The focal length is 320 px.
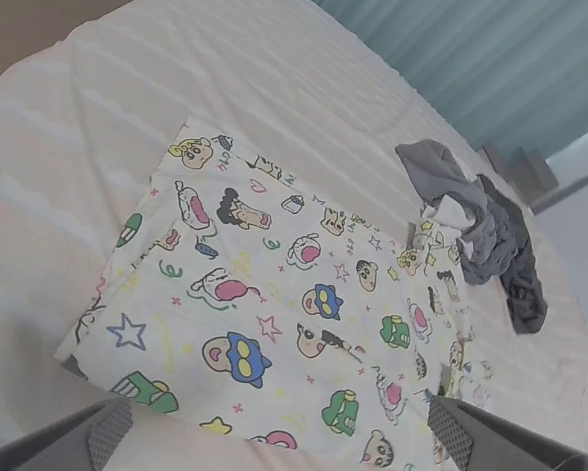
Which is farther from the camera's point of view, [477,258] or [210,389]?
[477,258]

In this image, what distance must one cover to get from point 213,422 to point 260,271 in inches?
5.81

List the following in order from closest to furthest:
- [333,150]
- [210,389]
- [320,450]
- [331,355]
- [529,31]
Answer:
[210,389] < [320,450] < [331,355] < [333,150] < [529,31]

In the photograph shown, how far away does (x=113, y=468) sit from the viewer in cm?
15.8

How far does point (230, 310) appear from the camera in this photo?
0.26 m

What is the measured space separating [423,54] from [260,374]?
1.64 metres

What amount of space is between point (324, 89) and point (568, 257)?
163.3cm

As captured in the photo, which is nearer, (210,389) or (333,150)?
(210,389)

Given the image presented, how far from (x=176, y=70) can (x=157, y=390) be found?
39.7 centimetres

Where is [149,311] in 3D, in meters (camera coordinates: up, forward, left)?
(-0.052, 0.204, 0.099)

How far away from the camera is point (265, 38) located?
611 mm

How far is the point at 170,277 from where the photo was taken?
0.784 ft

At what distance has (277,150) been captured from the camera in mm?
433

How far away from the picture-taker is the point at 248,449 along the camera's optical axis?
0.21m

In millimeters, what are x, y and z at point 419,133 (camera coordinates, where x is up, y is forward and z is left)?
(307, 906, -379)

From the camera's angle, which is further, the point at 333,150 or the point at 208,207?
the point at 333,150

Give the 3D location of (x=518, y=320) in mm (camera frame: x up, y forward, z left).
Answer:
(-207, 683, -560)

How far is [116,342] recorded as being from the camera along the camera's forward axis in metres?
0.18

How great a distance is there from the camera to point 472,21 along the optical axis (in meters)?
1.20

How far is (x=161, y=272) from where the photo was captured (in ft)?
0.77

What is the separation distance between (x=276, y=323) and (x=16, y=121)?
0.31 m

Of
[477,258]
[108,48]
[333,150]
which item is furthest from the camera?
[477,258]

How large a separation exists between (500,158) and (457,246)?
160.7cm
